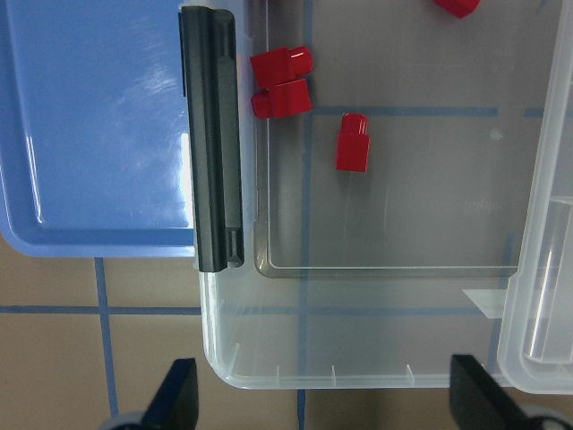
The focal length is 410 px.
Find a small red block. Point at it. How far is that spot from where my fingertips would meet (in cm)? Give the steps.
Where the fingertips would meet: pixel (320, 365), depth ≈ 16.0 cm
Small red block: pixel (353, 150), depth ≈ 41.9 cm
Ahead = object depth − fingertip depth = 41.9 − 16.0 = 25.9 cm
Right of the fingertips ≈ 5.2 cm
Down from the fingertips ≈ -12.3 cm
Straight-line distance = √(ahead² + right² + down²) = √(25.9² + 5.2² + (-12.3)²) = 29.1 cm
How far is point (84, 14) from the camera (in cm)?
41.7
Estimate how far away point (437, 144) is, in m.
0.46
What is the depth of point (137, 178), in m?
0.46
